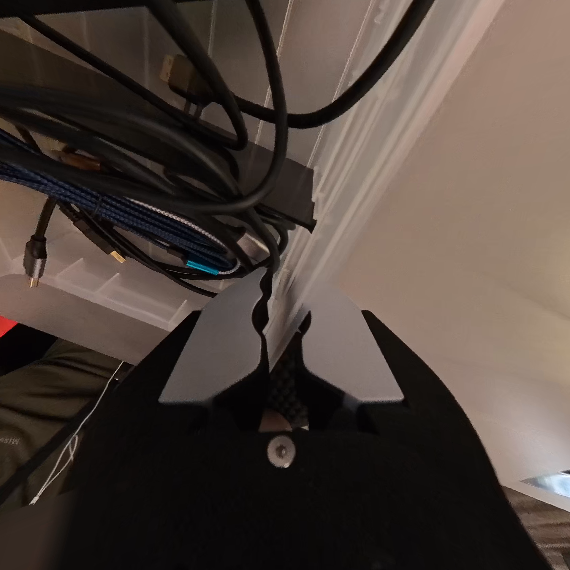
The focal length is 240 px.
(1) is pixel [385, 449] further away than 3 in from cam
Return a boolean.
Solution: false
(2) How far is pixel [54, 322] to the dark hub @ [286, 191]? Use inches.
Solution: 15.7 in
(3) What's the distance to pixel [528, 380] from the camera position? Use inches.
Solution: 8.8 in
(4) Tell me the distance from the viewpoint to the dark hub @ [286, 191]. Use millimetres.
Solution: 103 mm
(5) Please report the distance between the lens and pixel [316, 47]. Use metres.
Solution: 0.116 m
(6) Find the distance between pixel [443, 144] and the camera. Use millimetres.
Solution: 129 mm
